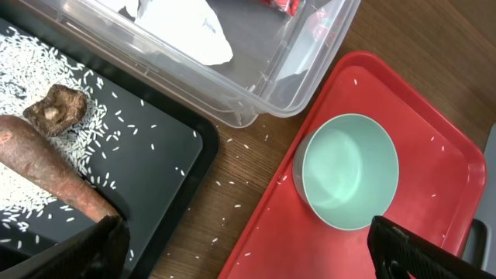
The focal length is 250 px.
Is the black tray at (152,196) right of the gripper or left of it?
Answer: left
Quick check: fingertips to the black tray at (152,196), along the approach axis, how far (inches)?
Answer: 4.9 inches
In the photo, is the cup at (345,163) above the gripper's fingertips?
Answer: yes
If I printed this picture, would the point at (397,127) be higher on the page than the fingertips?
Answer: yes
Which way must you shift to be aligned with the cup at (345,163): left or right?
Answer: right
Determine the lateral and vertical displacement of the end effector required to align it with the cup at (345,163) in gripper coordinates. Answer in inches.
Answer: 4.7 inches right; 3.5 inches down
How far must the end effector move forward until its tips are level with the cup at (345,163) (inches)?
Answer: 7.6 inches
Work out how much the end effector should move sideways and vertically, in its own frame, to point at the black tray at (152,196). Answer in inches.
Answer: 3.7 inches left; 3.3 inches down
